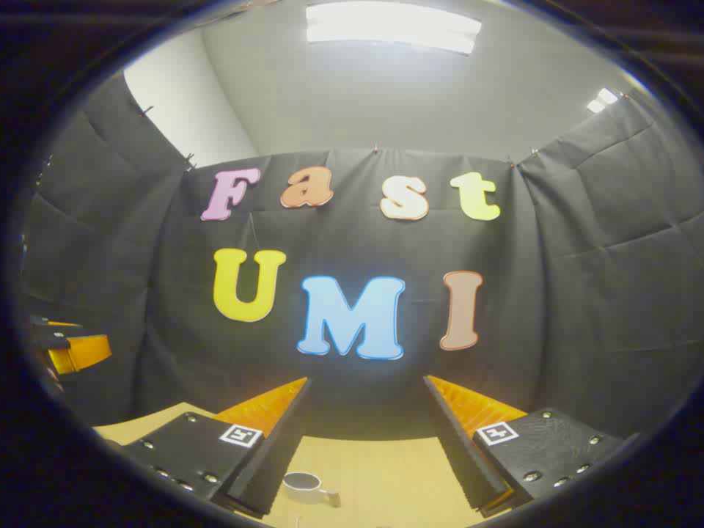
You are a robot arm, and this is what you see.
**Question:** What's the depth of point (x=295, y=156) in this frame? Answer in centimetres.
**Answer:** Roughly 127.4 cm.

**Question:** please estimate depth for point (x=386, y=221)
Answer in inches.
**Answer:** Looks like 36.7 in.

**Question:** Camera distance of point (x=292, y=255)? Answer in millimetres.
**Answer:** Point (x=292, y=255) sits about 874 mm away.

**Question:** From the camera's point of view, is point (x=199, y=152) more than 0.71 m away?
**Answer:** yes

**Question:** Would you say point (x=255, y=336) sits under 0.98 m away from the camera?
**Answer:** yes

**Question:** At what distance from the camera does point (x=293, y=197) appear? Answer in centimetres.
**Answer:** Somewhere near 103.1 cm.

